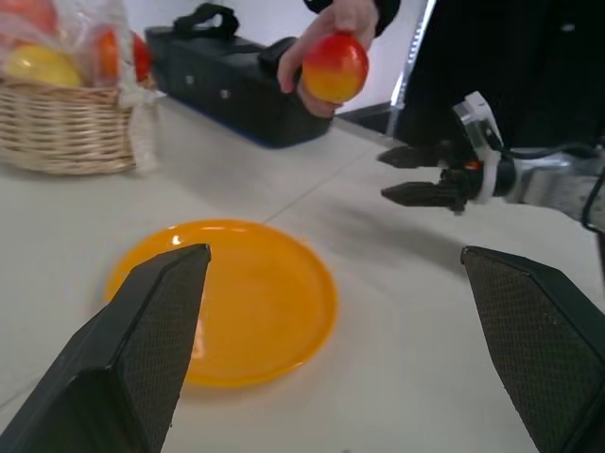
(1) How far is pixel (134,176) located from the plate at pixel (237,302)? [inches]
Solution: 9.4 in
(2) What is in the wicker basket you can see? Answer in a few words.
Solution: Fruit in clear wrapping
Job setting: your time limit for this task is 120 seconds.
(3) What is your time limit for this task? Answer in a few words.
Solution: 120 seconds
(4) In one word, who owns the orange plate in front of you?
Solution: Unknown
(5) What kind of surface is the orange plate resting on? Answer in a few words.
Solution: A white tabletop
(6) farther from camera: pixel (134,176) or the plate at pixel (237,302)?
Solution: pixel (134,176)
